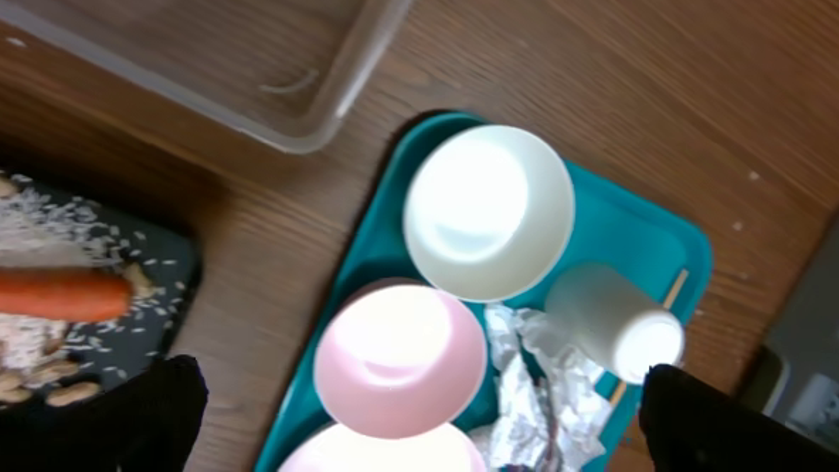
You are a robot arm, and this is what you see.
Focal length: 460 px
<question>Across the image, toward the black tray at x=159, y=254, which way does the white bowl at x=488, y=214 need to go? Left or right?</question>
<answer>left</answer>
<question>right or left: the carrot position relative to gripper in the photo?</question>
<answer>left</answer>
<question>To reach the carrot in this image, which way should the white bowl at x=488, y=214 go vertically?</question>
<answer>down</answer>
